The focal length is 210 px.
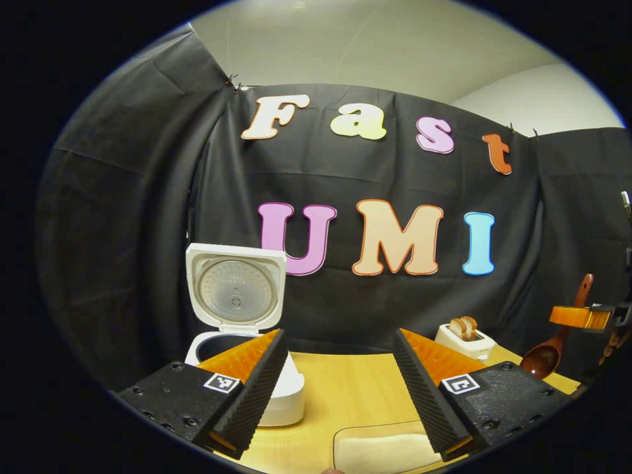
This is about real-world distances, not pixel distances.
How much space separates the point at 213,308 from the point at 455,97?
2.385m

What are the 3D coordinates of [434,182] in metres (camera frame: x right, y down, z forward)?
(0.432, -0.236, 0.665)

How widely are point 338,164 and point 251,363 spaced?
0.748m

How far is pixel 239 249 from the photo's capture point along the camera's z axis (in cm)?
44.4

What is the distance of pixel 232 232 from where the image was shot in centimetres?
80.4

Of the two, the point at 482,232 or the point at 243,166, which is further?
the point at 243,166

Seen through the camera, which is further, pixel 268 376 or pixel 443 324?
pixel 443 324

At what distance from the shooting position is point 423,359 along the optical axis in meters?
0.090

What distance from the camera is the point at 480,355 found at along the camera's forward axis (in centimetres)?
33.0

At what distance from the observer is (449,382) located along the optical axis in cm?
5.6

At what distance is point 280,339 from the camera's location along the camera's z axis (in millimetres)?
136

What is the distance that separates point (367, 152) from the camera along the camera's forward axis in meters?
0.709

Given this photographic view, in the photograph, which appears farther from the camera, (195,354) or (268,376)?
(195,354)

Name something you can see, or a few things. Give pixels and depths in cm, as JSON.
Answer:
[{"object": "table", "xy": [343, 388], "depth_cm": 43.2}]

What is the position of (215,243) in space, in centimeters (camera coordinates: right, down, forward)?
(-40.3, 2.9, 77.5)

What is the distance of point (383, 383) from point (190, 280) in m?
0.596

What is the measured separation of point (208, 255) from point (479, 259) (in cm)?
89.6

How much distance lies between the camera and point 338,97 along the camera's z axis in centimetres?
74.7
